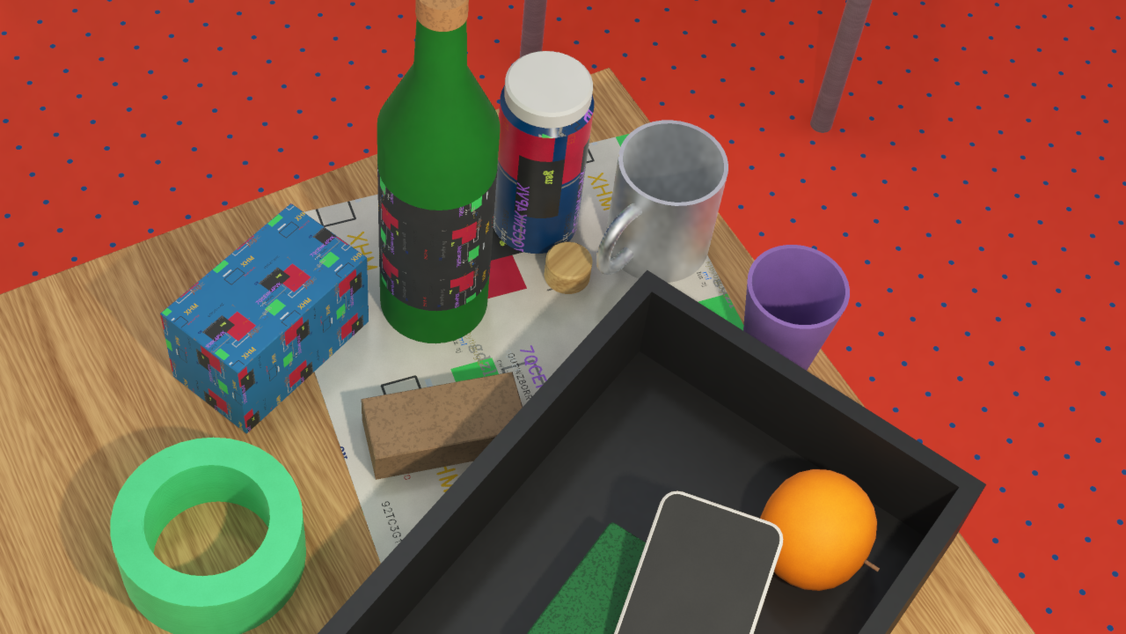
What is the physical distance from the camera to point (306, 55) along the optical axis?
214.6 cm

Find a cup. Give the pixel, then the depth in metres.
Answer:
[794,299], 1.173 metres

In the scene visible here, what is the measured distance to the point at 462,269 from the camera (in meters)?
1.110

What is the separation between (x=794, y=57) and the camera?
2211mm

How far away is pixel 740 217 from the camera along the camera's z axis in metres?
2.053

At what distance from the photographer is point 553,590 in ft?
3.516

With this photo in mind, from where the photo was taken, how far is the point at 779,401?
3.654 ft

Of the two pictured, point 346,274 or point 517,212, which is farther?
point 517,212

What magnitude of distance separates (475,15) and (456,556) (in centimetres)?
126.0

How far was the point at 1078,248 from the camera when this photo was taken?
2.066m

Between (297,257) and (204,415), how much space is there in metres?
0.124

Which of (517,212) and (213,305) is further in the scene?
(517,212)

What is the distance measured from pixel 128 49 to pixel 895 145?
0.976 meters

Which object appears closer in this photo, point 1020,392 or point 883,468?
point 883,468

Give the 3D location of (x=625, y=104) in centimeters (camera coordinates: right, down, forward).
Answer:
(4.9, -16.5, 131.4)

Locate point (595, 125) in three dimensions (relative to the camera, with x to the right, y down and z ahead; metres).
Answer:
(0.025, -0.147, 1.300)

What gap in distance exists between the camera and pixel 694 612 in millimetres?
1000

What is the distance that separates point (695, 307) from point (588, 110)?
0.489 feet
